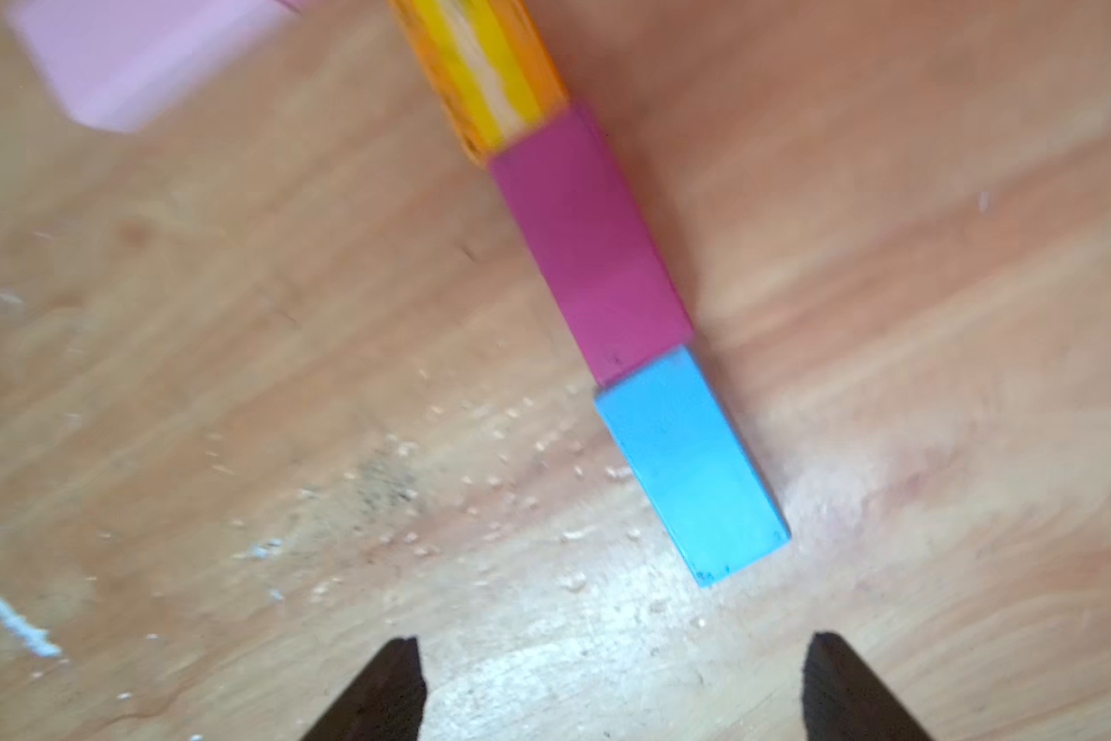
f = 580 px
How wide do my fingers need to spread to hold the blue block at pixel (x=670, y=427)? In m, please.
0.027 meters.
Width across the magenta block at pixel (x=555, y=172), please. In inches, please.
1.1 inches.
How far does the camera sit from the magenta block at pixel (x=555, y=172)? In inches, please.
5.5 inches.
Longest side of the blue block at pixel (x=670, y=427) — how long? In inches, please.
2.2 inches.
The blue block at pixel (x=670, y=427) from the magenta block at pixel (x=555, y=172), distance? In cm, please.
6.6 centimeters.
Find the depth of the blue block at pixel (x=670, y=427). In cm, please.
15.0 centimeters.
